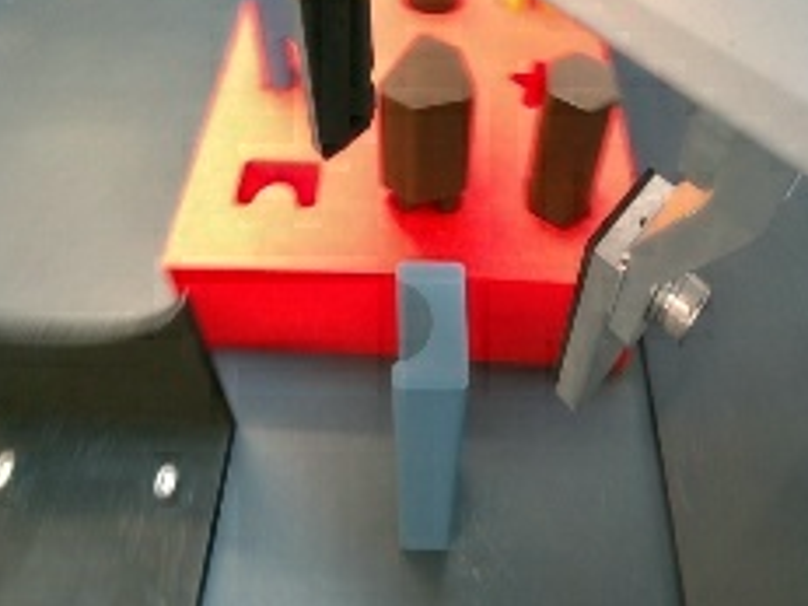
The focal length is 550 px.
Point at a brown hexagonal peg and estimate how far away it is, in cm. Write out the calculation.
Pixel: (582, 96)
Opposite edges: (536, 133), (601, 147)
Apparent span = √((601 - 536)² + (147 - 133)²) = 66 px
True span ≈ 2.9 cm
Distance = focal length × true span / apparent span = 550 × 2.9 / 66 = 24.2 cm
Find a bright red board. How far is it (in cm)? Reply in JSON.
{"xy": [274, 271], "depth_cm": 25.1}
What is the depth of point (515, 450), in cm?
26.7
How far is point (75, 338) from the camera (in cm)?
22.3
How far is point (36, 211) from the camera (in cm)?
33.5
